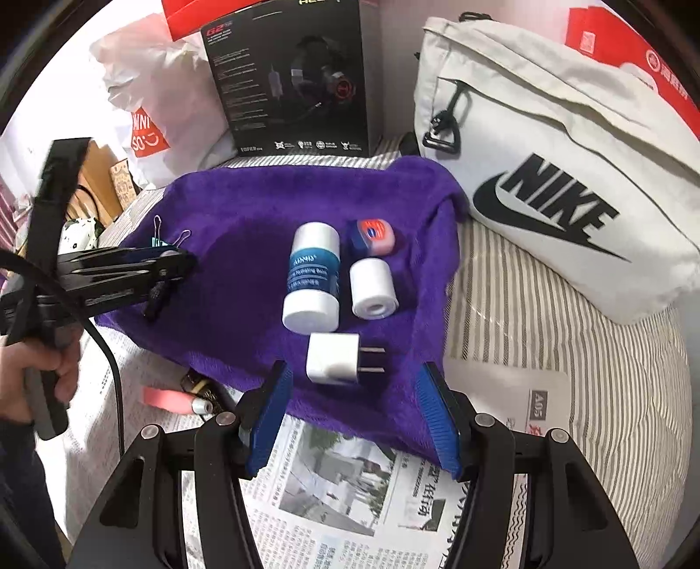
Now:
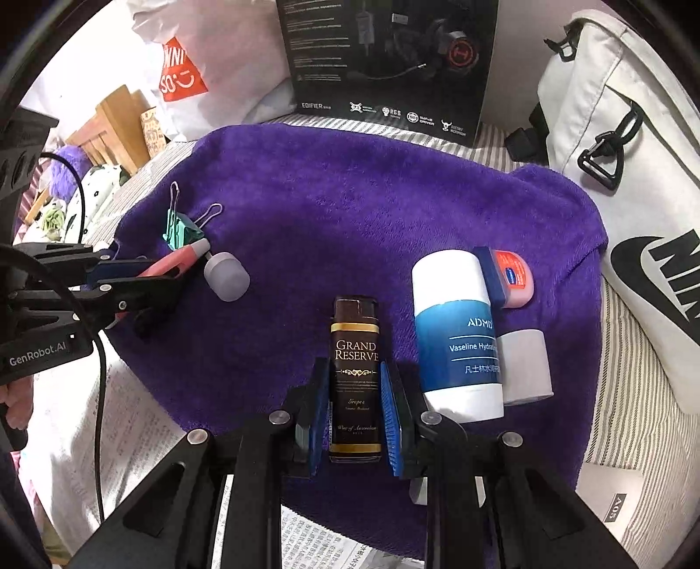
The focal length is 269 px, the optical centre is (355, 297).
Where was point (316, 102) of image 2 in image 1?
[251, 146]
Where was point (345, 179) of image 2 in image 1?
[270, 199]
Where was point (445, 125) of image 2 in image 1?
[345, 145]
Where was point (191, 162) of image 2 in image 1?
[163, 203]
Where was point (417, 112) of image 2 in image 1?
[323, 140]
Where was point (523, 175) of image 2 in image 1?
[394, 167]
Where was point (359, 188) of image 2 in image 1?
[280, 204]
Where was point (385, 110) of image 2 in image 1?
[300, 143]
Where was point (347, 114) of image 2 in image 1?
[275, 152]
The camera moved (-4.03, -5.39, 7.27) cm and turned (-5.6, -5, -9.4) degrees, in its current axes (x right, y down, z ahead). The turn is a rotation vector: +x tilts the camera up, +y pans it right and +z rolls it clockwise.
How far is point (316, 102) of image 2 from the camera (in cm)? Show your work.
Match in image 1: (251, 146)
Lens distortion: too large to triangulate
Depth by eye ≈ 24.8 cm
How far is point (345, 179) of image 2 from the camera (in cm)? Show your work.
Match in image 1: (270, 199)
Lens distortion: too large to triangulate
Depth by eye ≈ 18.9 cm
